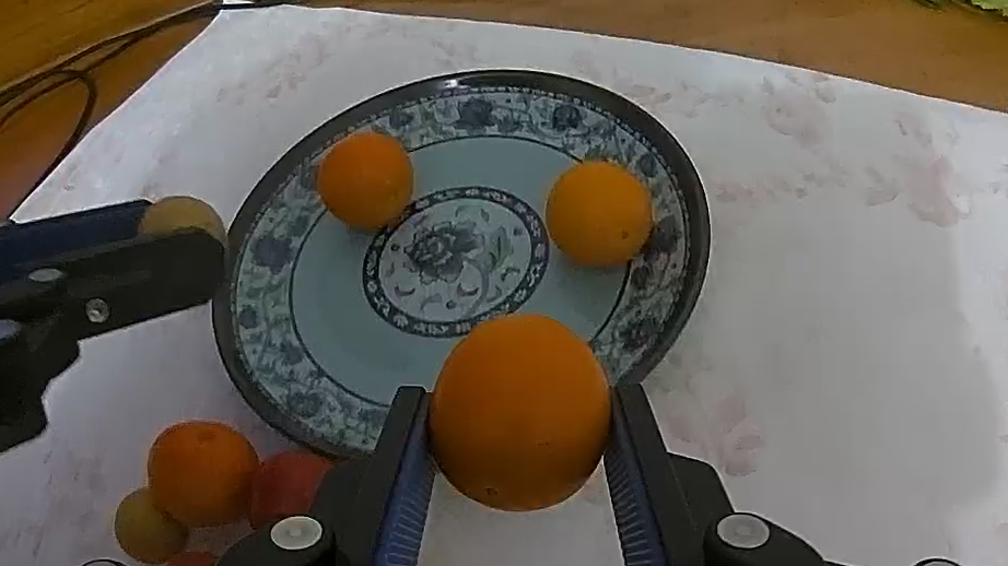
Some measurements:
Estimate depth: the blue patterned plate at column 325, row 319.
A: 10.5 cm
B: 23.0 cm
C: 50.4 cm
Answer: B
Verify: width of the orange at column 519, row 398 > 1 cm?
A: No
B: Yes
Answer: B
